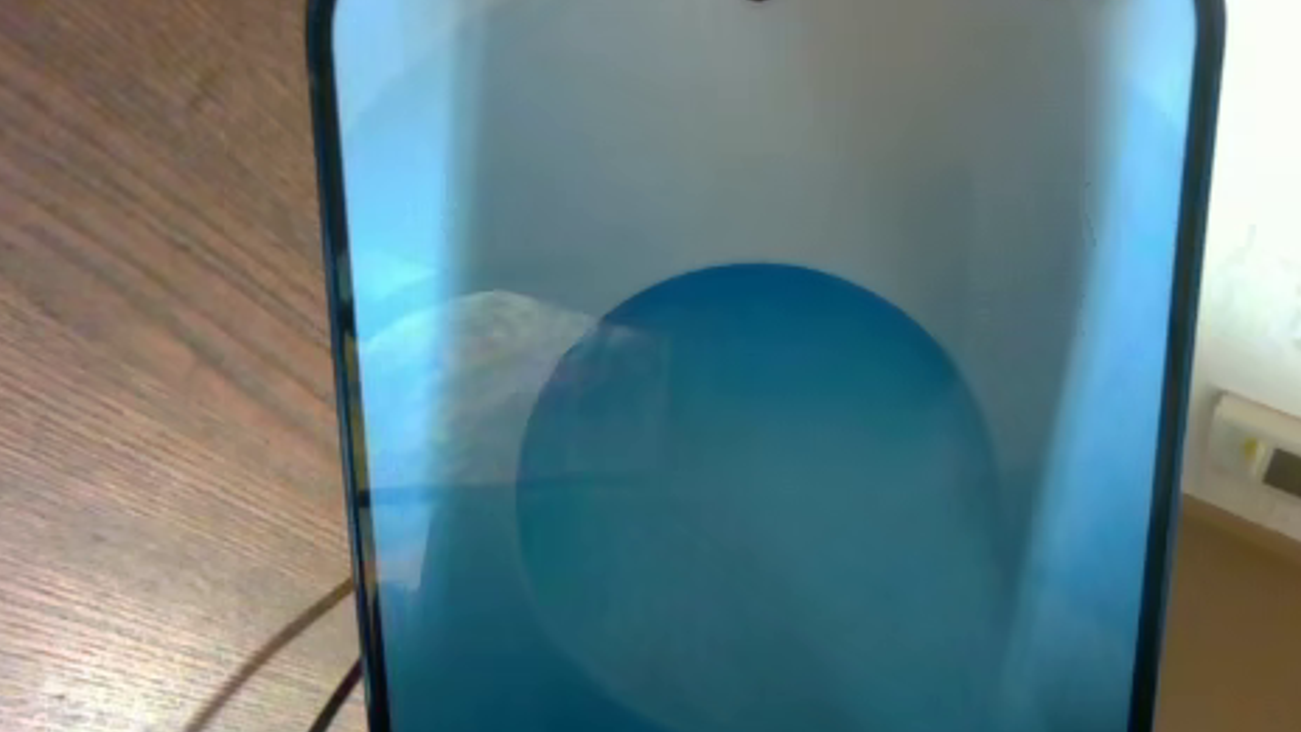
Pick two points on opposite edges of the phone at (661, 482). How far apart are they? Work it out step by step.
Physical size ≈ 7.3 cm
Endpoints: (349, 482), (1176, 482)
Size in pixels = 1176 - 349 = 827 px
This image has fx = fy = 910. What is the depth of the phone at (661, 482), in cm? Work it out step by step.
Depth = focal length · physical size / size in pixels = 910 · 7.3 / 827 = 8.0 cm
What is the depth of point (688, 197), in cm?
7.4
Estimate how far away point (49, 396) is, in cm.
20.4
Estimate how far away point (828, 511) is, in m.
0.080
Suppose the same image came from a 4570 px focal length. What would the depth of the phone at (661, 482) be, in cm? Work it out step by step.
Depth = focal length · physical size / size in pixels = 4570 · 7.3 / 827 = 40.3 cm
